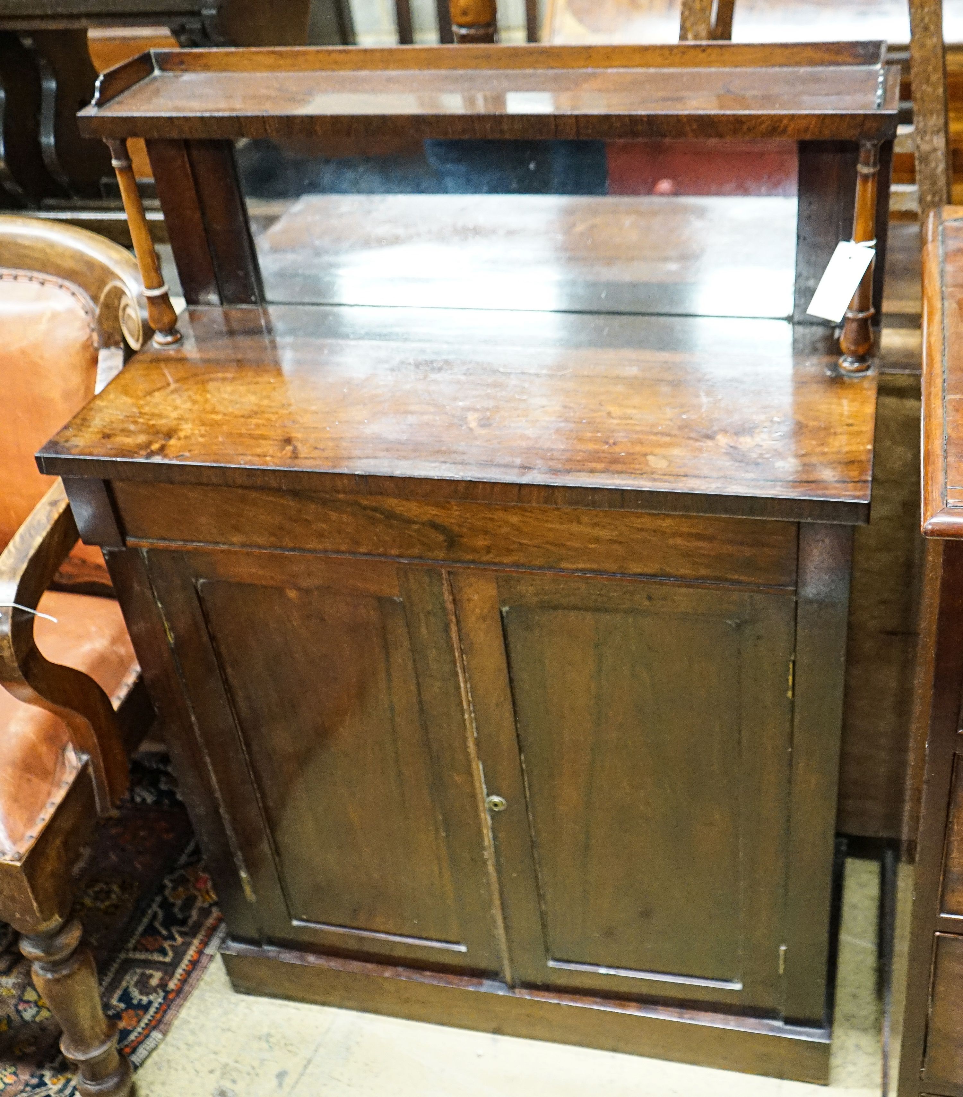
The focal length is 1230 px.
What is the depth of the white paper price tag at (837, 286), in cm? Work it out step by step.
Edge pixels: (874, 239), (832, 321)
Real size ≈ 10.4 cm
Apparent size = √((874 - 832)² + (321 - 239)²) = 92 px
Depth = focal length · real size / apparent size = 1230 · 10.4 / 92 = 139.0 cm
